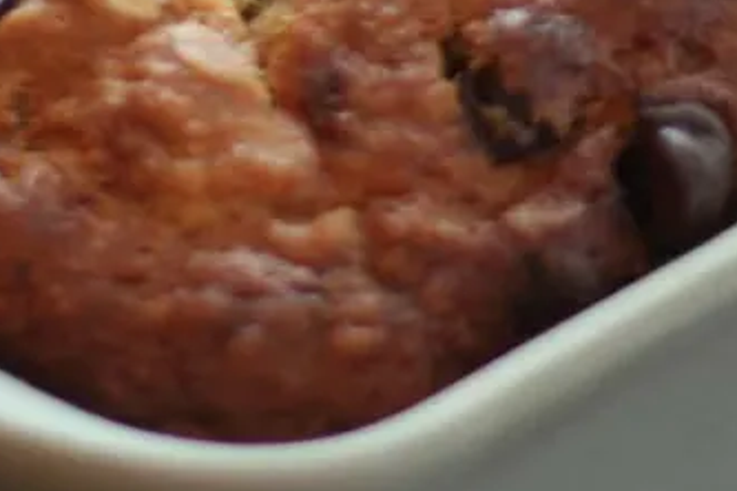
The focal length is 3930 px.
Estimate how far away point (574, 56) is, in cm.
28.2
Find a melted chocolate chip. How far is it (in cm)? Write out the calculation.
Pixel: (678, 173)
Edges: (673, 255), (680, 102)
Size in the image = √((680 - 673)² + (255 - 102)²) = 153 px
Physical size ≈ 1.1 cm
Distance from the camera = focal length × physical size / size in the image = 3930 × 1.1 / 153 = 28.3 cm
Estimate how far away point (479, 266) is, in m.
0.277
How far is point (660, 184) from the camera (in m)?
0.278
